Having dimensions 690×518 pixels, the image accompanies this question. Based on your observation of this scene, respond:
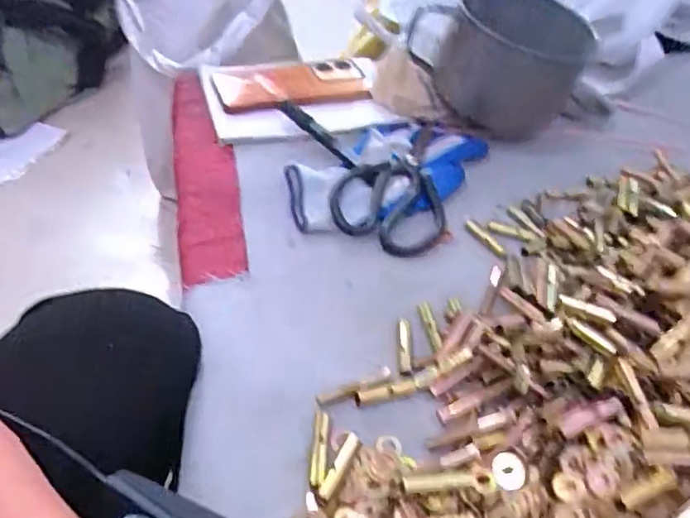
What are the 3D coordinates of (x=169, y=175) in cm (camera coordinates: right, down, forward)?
(-33.4, -15.8, 116.2)

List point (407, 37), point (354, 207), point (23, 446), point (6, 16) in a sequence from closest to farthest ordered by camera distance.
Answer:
point (23, 446)
point (354, 207)
point (407, 37)
point (6, 16)

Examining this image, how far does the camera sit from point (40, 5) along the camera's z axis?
1.107m

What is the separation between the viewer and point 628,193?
1.803 feet

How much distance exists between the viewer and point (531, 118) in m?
0.608

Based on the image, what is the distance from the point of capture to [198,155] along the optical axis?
56.8cm

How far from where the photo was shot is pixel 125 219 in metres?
1.141

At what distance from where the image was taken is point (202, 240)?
487 millimetres

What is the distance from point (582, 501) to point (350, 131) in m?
0.394

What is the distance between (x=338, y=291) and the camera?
453 millimetres

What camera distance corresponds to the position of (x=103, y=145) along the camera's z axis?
1141 mm

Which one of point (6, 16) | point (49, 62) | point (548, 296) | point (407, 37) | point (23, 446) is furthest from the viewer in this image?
point (49, 62)

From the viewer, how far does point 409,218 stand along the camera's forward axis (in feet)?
1.714

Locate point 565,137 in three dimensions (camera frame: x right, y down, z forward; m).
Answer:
(0.218, -0.120, 0.605)

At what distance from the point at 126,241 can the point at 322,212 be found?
74.4cm

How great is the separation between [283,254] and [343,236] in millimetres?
52

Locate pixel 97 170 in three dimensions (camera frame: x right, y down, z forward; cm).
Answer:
(-46.6, -16.6, 115.0)

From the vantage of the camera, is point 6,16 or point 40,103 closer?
point 6,16

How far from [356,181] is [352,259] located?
91 millimetres

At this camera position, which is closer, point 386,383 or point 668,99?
point 386,383

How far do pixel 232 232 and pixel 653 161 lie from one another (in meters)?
0.403

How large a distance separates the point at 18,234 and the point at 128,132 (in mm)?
291
